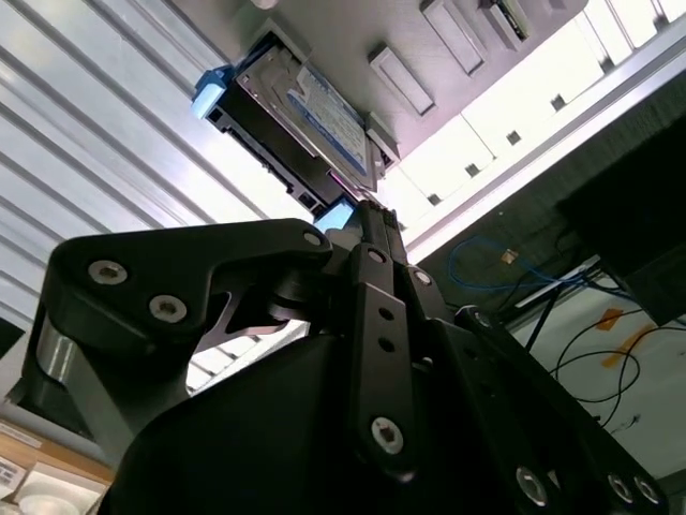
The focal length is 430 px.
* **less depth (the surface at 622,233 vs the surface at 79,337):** surface at 79,337
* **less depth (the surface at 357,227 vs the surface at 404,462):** surface at 404,462
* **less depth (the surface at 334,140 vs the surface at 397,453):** surface at 397,453
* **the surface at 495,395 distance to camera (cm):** 8.2
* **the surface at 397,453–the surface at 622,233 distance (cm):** 122.6
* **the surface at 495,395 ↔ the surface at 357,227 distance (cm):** 7.7
